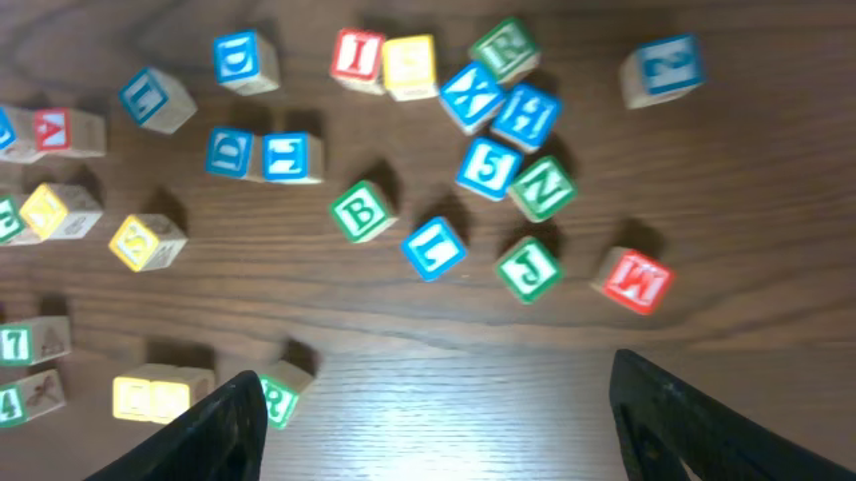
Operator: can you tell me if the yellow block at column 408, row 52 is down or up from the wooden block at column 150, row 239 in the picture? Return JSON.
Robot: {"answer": "up"}
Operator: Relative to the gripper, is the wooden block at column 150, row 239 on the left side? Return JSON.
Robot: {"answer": true}
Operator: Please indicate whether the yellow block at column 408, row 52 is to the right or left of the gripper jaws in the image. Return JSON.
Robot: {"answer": "left"}
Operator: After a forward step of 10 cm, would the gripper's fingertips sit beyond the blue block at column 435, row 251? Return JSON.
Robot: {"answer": false}
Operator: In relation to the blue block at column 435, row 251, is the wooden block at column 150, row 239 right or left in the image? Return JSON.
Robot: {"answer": "left"}
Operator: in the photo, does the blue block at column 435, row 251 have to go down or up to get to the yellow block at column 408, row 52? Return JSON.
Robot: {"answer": "up"}
